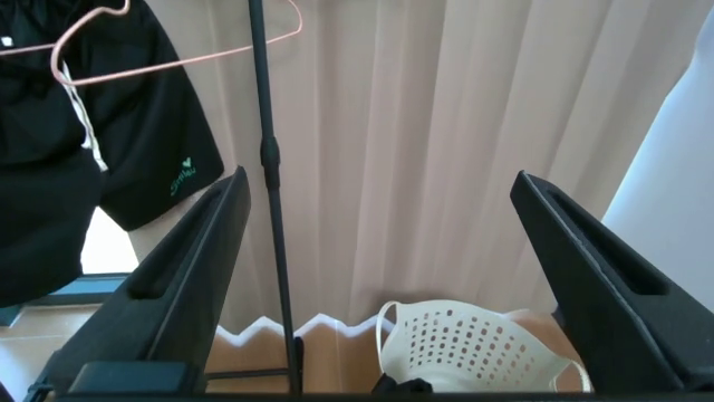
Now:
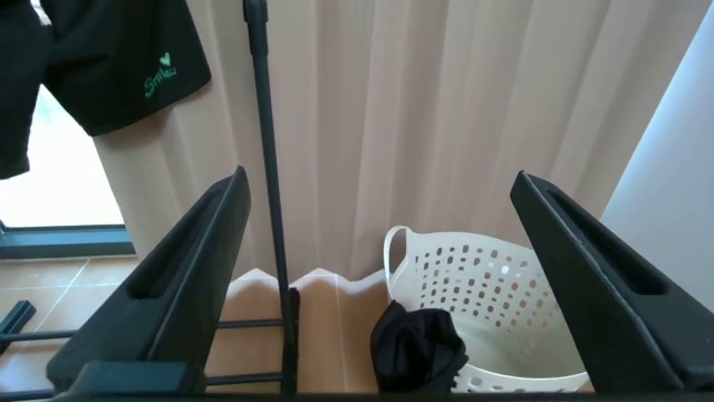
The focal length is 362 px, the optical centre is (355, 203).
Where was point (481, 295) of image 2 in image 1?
[463, 350]
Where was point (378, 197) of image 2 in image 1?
[375, 258]
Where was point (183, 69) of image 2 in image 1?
[204, 170]
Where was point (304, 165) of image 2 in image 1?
[308, 233]
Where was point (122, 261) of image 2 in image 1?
hidden
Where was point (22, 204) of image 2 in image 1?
hidden
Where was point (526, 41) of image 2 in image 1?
[509, 136]
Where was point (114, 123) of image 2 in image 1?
[144, 221]
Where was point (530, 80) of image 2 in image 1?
[513, 166]
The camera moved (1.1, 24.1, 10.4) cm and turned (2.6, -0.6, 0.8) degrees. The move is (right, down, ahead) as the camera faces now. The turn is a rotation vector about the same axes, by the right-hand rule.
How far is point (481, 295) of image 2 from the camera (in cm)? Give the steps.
In image 1: (463, 350)
Lens distortion: small
With the camera's turn undone = (463, 350) rotated by (-2.6, 0.6, -0.8) degrees = (472, 368)
Shift in y = 368 - 295 = 73 px
Pixels from centre = 368 - 203 = 165 px
Depth = (focal length * move down - pixels from centre * move ahead) / shift = (362 * 24.1 - 165 * 10.4) / 73 = (8724.2 - 1716) / 73 = 7008.2 / 73 = 96.0 cm
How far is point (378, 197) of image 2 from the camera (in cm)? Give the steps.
In image 1: (375, 258)
Lens distortion: small
With the camera's turn undone = (375, 258) rotated by (-2.6, 0.6, -0.8) degrees = (380, 275)
Shift in y = 275 - 197 = 78 px
Pixels from centre = 275 - 203 = 72 px
Depth = (focal length * move down - pixels from centre * move ahead) / shift = (362 * 24.1 - 72 * 10.4) / 78 = (8724.2 - 748.8) / 78 = 7975.4 / 78 = 102.2 cm
